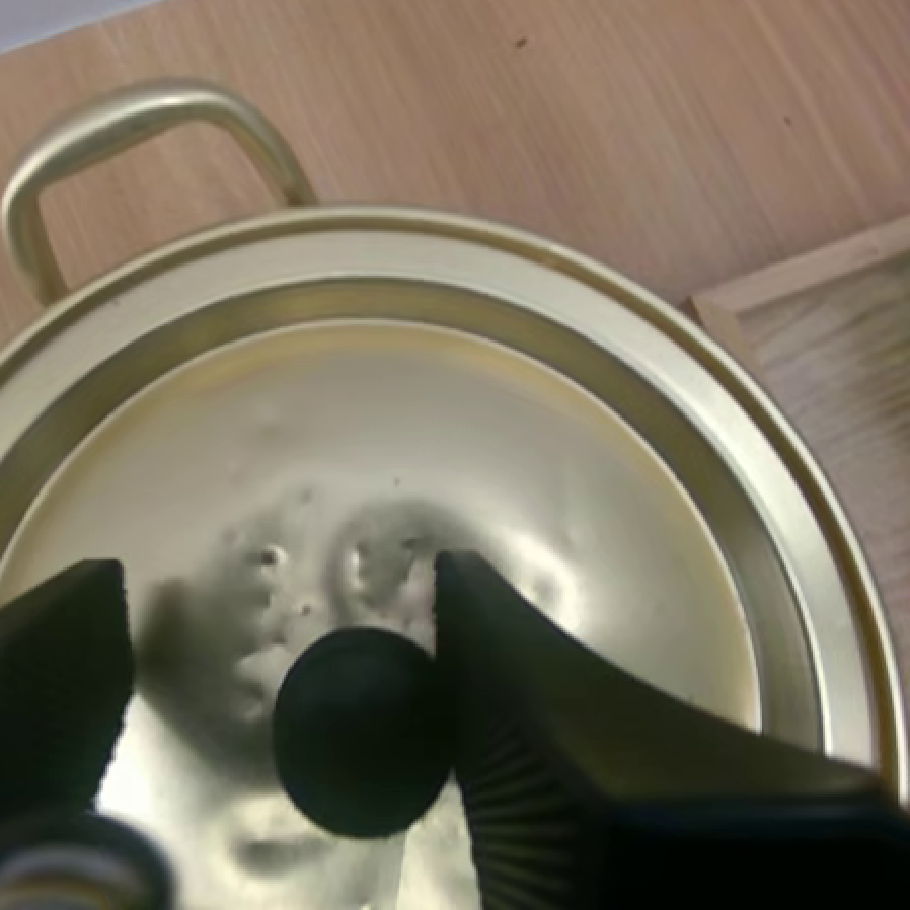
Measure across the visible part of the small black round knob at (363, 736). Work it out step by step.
Real size ≈ 2.9 cm
Edges: (363, 629), (363, 838)
Size in pixels = 838 - 629 = 209 px
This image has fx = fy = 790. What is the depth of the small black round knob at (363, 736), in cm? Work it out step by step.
Distance = focal length * real size / size in pixels = 790 * 2.9 / 209 = 11.0 cm
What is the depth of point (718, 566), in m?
0.14
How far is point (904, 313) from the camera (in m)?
0.21
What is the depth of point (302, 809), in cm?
11.1
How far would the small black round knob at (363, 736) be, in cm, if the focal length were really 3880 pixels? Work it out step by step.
Distance = focal length * real size / size in pixels = 3880 * 2.9 / 209 = 53.8 cm
